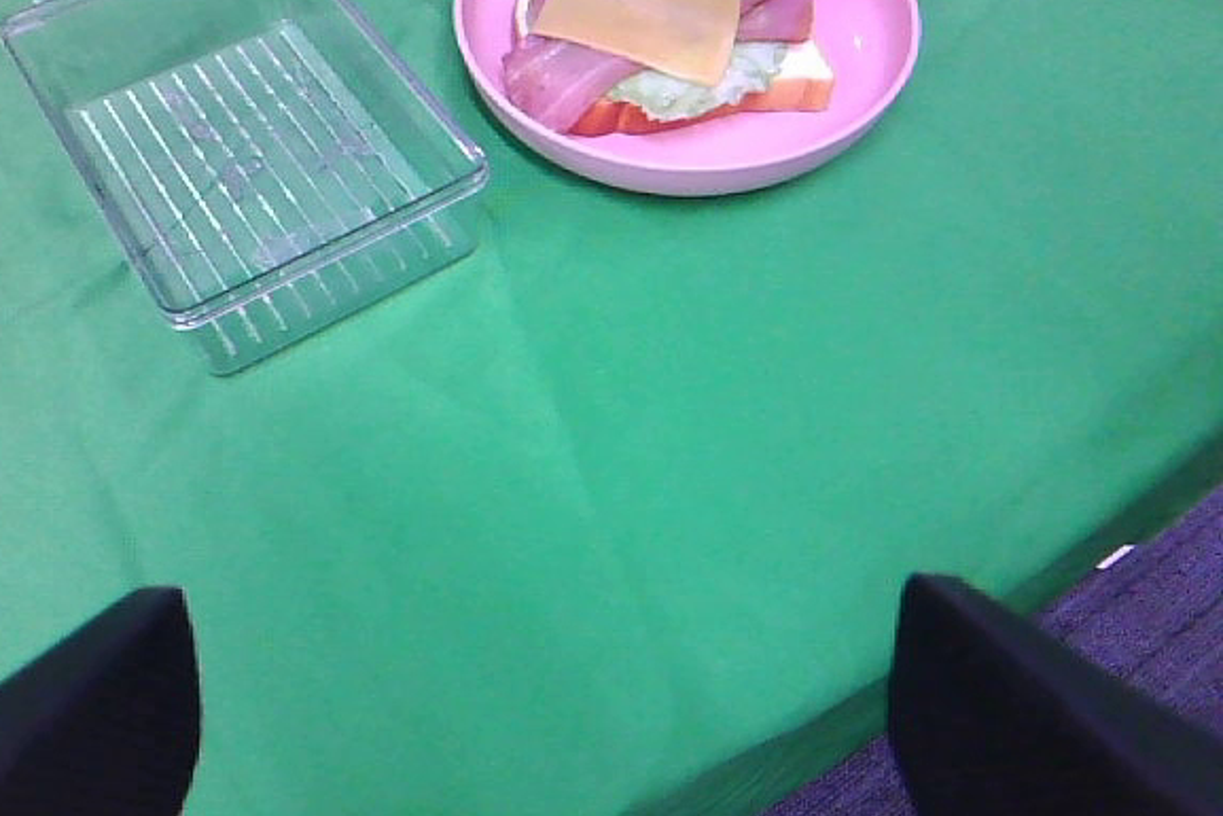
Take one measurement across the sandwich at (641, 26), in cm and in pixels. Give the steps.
Real span ≈ 13.4 cm
Opposite edges: (513, 26), (810, 26)
Span in pixels = 810 − 513 = 297 px
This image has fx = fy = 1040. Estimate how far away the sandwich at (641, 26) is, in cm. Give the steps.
Distance from the camera = focal length × real span / span in pixels = 1040 × 13.4 / 297 = 46.9 cm
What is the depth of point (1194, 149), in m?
0.473
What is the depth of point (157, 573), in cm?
36.7
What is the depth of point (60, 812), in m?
0.089
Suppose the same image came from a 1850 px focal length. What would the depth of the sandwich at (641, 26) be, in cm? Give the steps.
Distance from the camera = focal length × real span / span in pixels = 1850 × 13.4 / 297 = 83.5 cm
